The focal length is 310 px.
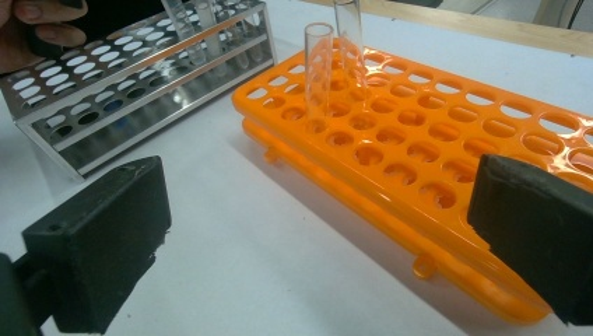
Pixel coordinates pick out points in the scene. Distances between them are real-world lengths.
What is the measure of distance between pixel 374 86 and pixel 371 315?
0.525 ft

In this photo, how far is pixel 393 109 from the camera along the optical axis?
0.21 meters

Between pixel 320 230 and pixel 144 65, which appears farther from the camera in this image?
pixel 144 65

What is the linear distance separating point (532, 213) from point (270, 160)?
186 mm

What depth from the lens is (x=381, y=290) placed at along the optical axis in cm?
17.4

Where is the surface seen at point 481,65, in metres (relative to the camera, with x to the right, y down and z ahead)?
(0.191, -0.106, 0.311)

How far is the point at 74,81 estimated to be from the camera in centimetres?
25.1

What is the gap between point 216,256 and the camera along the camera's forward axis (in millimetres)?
205

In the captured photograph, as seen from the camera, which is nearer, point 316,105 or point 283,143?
point 316,105

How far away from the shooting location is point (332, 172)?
0.19 m

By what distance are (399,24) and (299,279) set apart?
0.36 meters

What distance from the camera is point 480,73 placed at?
301mm

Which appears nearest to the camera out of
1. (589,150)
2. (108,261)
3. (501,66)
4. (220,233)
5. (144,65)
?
(108,261)

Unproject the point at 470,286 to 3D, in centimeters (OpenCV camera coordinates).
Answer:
(8.6, 5.9, 15.0)

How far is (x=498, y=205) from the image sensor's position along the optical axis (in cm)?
7.6

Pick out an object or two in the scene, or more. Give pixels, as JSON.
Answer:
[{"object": "metal rack", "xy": [126, 77]}]

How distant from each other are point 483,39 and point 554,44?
0.09 meters

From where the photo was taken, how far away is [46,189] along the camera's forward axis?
0.28m
